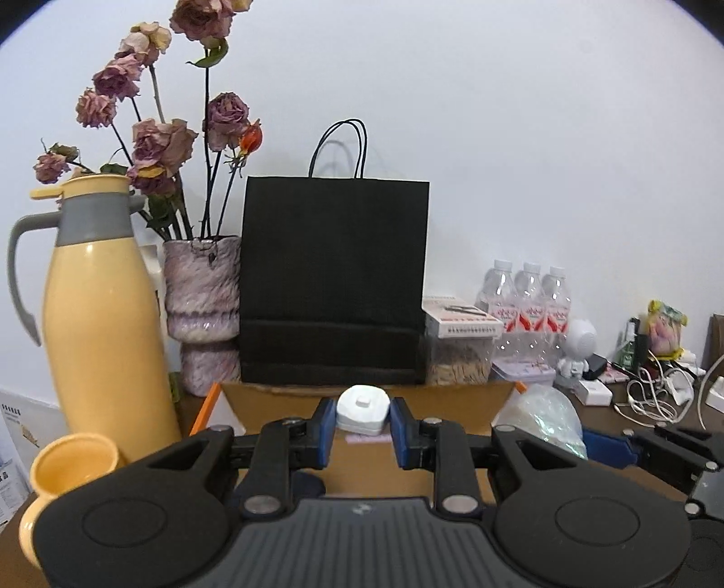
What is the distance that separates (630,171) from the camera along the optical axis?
0.520 metres

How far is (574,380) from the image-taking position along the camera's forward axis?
0.561 meters

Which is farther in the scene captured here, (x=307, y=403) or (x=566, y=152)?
(x=566, y=152)

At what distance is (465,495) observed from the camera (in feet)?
0.205

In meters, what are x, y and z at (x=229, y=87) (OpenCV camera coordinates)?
(-0.224, -0.403, 0.428)

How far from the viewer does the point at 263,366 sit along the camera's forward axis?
47.7 centimetres

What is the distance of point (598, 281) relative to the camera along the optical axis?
591 mm

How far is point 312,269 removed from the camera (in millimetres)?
441

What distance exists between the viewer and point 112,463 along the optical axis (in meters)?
0.205

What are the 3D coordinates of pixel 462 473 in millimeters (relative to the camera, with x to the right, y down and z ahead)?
(24, 34, 72)

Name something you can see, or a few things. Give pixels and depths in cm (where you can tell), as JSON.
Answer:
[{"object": "yellow mug", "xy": [68, 471]}, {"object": "yellow thermos", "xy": [95, 317], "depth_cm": 22.9}, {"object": "black paper bag", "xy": [333, 281], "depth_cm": 44.6}, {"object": "open orange cardboard box", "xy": [453, 396], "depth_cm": 34.6}]

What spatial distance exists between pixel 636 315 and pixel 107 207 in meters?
0.990

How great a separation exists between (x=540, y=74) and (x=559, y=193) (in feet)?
0.856

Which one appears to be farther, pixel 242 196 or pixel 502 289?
pixel 502 289

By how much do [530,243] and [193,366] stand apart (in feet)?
2.034

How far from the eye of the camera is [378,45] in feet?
1.430

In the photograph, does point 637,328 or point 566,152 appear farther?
point 637,328

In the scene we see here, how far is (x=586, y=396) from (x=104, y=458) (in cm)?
69.4
